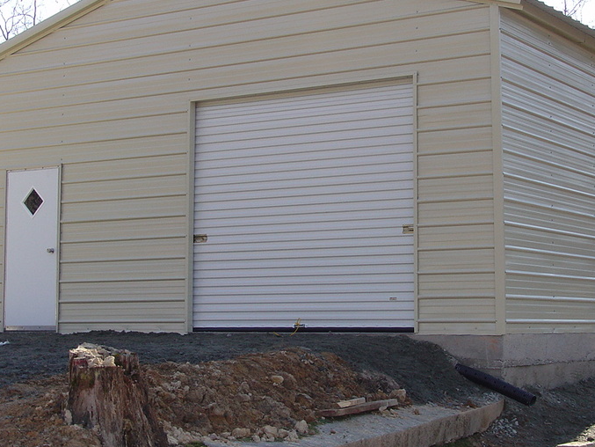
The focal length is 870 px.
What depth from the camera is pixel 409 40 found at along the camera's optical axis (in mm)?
9253

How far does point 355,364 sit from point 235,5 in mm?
5028

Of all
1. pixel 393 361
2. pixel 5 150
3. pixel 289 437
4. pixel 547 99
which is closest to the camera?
pixel 289 437

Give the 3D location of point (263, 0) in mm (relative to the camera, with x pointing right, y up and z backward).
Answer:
(-407, 2647, -10271)

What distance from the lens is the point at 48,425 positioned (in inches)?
182

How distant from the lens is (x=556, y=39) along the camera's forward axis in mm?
9821

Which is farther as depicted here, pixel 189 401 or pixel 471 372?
pixel 471 372

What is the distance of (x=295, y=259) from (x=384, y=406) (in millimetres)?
3233

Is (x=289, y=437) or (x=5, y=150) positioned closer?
(x=289, y=437)

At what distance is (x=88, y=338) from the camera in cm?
1015

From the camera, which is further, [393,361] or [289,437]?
[393,361]

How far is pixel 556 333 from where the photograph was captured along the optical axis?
923 centimetres

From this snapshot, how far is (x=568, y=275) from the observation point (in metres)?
9.53

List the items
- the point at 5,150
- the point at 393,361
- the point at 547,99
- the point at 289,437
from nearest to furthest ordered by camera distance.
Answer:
the point at 289,437
the point at 393,361
the point at 547,99
the point at 5,150

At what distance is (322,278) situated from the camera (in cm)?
968

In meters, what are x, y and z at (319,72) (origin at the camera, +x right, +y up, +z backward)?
(0.25, 1.70, -9.77)

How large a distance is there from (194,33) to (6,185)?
3469 millimetres

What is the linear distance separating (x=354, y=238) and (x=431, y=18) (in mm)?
2498

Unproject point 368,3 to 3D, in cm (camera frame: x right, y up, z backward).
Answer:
(79, 243, -954)

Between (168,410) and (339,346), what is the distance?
2.64m

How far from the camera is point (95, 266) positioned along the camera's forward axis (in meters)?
11.1

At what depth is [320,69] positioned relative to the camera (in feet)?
32.1

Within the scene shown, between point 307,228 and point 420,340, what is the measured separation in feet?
6.21
